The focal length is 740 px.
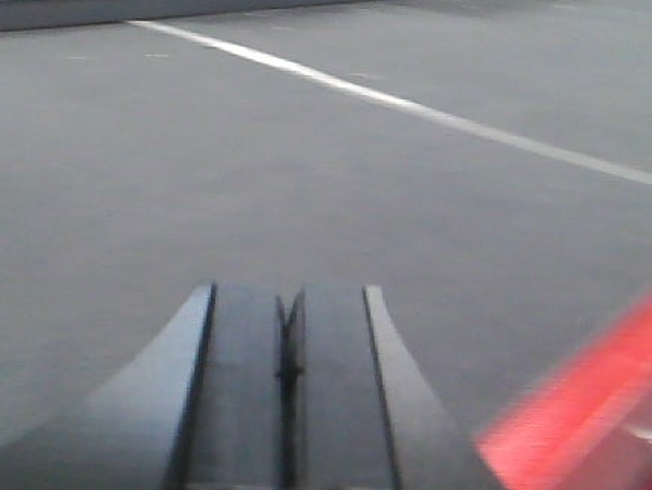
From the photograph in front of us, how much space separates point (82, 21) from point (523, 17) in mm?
775

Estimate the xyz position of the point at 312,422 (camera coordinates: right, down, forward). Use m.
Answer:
(-0.002, 0.021, 0.093)

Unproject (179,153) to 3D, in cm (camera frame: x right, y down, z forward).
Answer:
(-12.0, -7.6, 60.3)

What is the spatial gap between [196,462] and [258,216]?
42.0 centimetres

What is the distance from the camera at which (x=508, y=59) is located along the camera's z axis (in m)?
1.01

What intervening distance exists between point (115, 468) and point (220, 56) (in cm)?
88.1

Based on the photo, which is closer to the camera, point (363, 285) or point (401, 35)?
point (363, 285)

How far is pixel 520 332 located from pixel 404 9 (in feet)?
3.35

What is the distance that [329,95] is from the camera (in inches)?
30.96

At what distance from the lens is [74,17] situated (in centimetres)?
98.4

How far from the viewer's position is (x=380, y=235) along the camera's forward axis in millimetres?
495

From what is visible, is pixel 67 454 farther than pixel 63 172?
No

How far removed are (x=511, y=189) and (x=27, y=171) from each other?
371 millimetres

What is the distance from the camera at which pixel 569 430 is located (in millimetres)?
335

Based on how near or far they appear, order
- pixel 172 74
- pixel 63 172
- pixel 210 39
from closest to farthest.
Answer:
pixel 63 172
pixel 172 74
pixel 210 39

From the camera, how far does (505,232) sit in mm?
517

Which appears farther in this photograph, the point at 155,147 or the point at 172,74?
the point at 172,74

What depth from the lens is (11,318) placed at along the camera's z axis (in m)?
0.37

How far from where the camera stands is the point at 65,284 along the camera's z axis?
0.41 m

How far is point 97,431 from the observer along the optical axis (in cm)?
8.4

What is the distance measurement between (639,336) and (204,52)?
67.0cm

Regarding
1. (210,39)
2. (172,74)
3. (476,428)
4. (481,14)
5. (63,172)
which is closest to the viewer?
(476,428)

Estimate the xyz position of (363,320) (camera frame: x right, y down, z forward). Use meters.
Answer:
(0.006, 0.011, 0.116)
